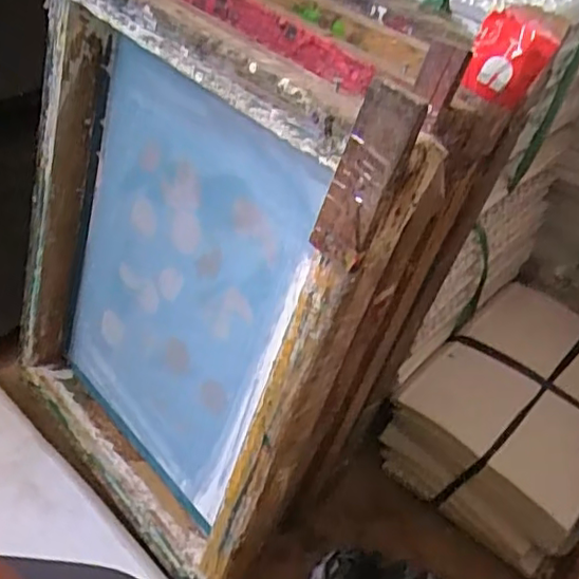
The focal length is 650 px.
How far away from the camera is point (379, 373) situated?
604 mm

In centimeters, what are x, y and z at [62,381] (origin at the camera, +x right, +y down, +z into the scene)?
(-24.1, 9.8, 69.1)

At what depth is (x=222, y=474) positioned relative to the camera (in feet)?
1.893

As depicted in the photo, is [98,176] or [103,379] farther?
[103,379]

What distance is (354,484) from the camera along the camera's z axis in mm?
711

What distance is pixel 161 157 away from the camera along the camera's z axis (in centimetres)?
52.9

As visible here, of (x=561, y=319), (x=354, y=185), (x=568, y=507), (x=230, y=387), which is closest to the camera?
(x=354, y=185)

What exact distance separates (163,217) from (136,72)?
120 mm

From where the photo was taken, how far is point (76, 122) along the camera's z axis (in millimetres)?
568

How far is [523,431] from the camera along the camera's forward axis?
25.76 inches

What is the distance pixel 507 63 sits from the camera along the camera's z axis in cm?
38.6

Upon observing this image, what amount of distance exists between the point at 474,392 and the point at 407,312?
0.609 ft

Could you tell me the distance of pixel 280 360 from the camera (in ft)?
1.433

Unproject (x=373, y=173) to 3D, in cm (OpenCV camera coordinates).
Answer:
(4.5, -6.2, 34.2)

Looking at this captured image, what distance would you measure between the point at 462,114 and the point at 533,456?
384 millimetres

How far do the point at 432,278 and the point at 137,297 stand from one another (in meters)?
0.266

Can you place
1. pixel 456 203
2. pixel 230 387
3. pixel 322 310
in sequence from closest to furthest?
pixel 322 310, pixel 456 203, pixel 230 387

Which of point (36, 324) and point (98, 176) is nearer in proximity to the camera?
point (98, 176)

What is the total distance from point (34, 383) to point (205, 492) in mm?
233

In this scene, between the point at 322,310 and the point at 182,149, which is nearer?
the point at 322,310

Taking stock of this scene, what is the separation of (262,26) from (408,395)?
40.9cm

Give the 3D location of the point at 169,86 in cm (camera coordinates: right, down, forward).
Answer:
(-9.1, -15.5, 48.4)

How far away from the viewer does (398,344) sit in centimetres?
59.5
